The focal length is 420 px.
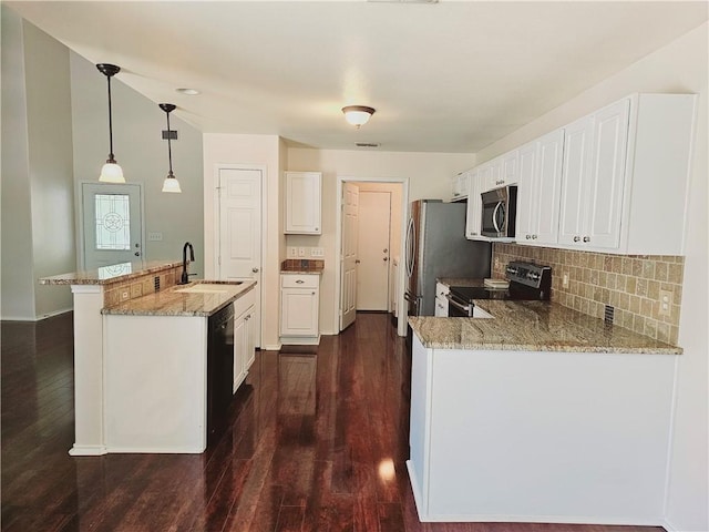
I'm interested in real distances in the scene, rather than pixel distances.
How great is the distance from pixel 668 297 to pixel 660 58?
1226 mm

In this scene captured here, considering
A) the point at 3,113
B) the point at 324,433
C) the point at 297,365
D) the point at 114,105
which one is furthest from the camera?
the point at 114,105

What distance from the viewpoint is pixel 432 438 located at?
6.66ft

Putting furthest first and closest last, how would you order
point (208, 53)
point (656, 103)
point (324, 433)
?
1. point (324, 433)
2. point (208, 53)
3. point (656, 103)

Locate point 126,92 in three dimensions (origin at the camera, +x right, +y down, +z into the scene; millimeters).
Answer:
(-3709, -2824, 6766)

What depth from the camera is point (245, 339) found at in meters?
3.66

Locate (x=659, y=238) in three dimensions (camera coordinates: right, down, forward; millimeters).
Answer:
(1448, -129, 1970)

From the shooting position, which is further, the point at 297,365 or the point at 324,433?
the point at 297,365

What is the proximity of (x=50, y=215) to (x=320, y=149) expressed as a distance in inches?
170

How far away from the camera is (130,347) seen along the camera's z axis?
2.58 m

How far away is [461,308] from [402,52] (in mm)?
2033

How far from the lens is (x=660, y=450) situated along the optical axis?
79.3 inches

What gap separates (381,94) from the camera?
3.02 m

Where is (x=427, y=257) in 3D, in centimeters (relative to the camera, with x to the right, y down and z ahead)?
(81, -9, 461)

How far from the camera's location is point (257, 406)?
10.9 feet

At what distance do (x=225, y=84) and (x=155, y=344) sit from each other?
1815 millimetres

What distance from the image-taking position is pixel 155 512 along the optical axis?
2.07 metres

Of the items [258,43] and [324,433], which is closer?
[258,43]

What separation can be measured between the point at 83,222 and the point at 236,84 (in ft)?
17.8

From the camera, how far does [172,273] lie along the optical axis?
3.66m

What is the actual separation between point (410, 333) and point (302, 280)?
1.46 m

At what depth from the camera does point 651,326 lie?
2.15 meters

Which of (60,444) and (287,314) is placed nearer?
(60,444)
